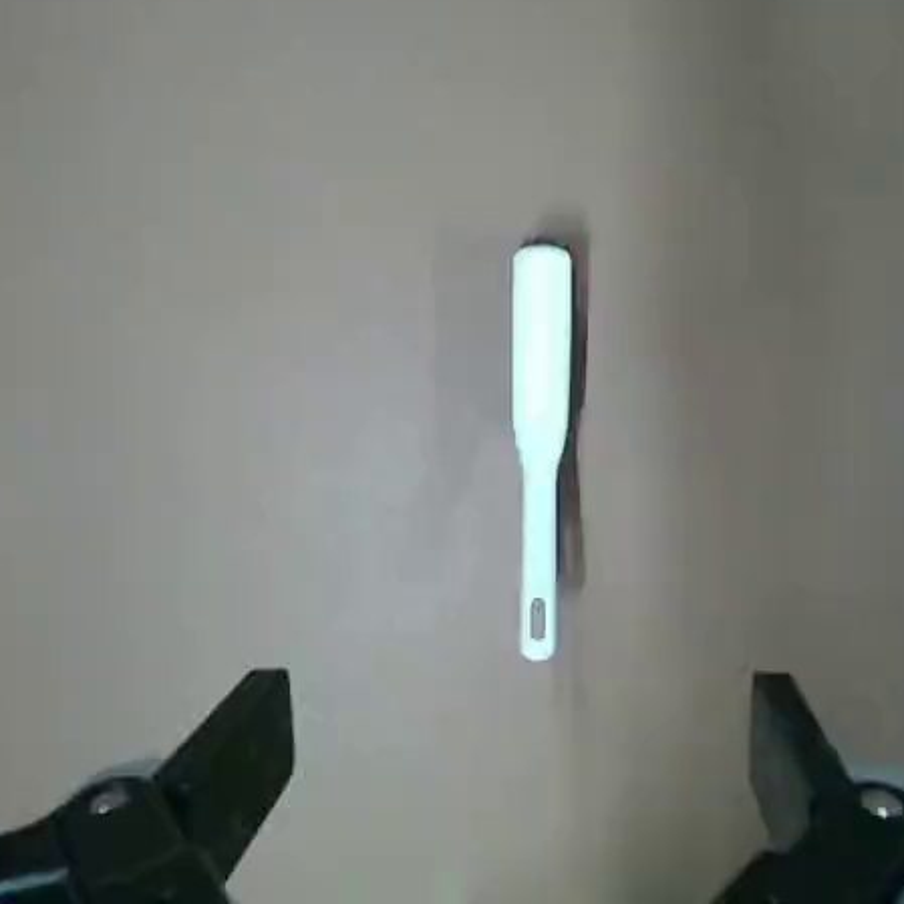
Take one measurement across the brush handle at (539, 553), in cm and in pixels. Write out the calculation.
Physical span ≈ 12.6 cm
Edge pixels: (539, 472), (539, 659)
Span in the image = 659 − 472 = 187 px
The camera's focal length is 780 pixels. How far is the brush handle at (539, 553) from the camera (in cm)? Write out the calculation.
Depth = focal length × physical span / span in the image = 780 × 12.6 / 187 = 52.6 cm
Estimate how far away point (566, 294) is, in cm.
52.6
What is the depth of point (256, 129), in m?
0.550
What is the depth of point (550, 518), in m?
0.544
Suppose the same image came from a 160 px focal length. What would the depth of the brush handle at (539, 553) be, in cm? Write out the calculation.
Depth = focal length × physical span / span in the image = 160 × 12.6 / 187 = 10.8 cm
